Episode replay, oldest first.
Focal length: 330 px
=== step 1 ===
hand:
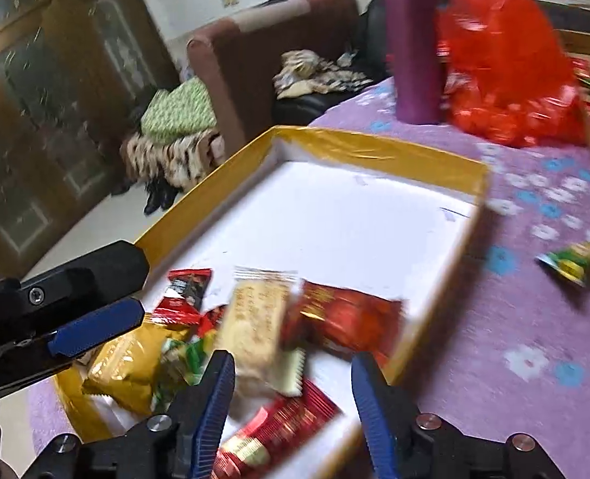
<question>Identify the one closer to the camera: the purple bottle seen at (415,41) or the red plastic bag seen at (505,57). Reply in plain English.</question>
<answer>In this photo, of the purple bottle seen at (415,41) and the red plastic bag seen at (505,57), the one closer to the camera is the red plastic bag.</answer>
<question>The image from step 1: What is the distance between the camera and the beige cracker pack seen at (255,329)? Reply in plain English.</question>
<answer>The beige cracker pack seen at (255,329) lies at roughly 184 millimeters from the camera.</answer>
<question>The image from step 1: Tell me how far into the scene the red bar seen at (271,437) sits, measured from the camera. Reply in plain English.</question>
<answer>The depth of the red bar seen at (271,437) is 150 millimeters.</answer>
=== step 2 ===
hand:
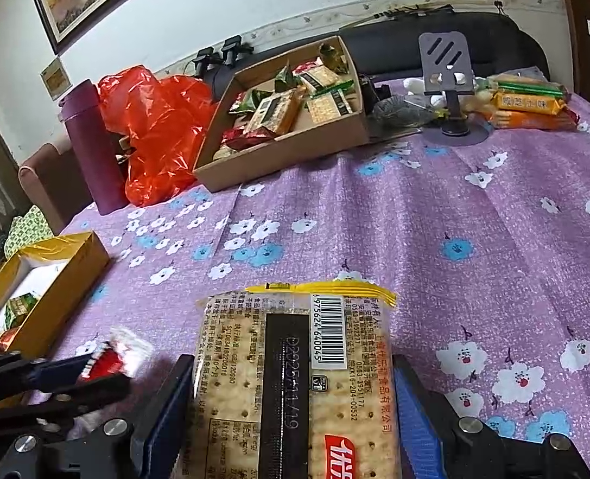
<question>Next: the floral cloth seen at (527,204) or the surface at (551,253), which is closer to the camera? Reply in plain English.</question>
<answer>Looking at the floral cloth seen at (527,204) and the surface at (551,253), what sits nearer the lens is the surface at (551,253).</answer>
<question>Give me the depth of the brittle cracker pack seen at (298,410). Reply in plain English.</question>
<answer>The distance from the camera to the brittle cracker pack seen at (298,410) is 88 millimeters.</answer>
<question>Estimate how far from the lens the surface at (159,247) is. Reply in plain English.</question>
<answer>The scene depth at the surface at (159,247) is 330 millimeters.</answer>
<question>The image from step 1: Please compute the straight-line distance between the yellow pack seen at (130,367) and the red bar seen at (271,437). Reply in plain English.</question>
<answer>The yellow pack seen at (130,367) and the red bar seen at (271,437) are 103 millimeters apart.</answer>
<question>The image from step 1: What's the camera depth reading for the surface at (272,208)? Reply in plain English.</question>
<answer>Relative to the camera, the surface at (272,208) sits at a depth of 306 millimeters.</answer>
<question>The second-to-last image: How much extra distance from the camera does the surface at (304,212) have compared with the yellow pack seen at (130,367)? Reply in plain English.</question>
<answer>The surface at (304,212) is farther from the camera than the yellow pack seen at (130,367) by 107 millimeters.</answer>
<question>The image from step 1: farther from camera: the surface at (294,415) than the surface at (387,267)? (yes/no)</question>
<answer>No.</answer>
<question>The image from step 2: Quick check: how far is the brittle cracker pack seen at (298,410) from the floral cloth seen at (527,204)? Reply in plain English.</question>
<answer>In the real scene, the brittle cracker pack seen at (298,410) and the floral cloth seen at (527,204) are separated by 228 millimeters, point to point.</answer>
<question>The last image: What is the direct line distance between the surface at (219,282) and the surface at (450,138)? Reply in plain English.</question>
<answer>The surface at (219,282) and the surface at (450,138) sit about 288 millimeters from each other.</answer>
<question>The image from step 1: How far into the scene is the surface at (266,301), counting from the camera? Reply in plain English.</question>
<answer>In camera coordinates, the surface at (266,301) has a depth of 199 millimeters.</answer>
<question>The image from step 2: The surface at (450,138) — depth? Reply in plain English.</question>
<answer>The picture puts the surface at (450,138) at a depth of 336 millimeters.</answer>
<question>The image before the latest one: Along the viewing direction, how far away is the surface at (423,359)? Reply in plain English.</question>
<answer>The z-distance from the camera to the surface at (423,359) is 173 millimeters.</answer>
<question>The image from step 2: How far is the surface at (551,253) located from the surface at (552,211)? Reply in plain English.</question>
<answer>The direct distance between the surface at (551,253) and the surface at (552,211) works out to 48 millimeters.</answer>
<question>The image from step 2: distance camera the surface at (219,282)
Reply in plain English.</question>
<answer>As far as I can tell, the surface at (219,282) is 254 millimeters from the camera.</answer>
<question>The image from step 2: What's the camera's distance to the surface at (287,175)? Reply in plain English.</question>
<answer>Seen from the camera, the surface at (287,175) lies at a depth of 339 millimeters.</answer>
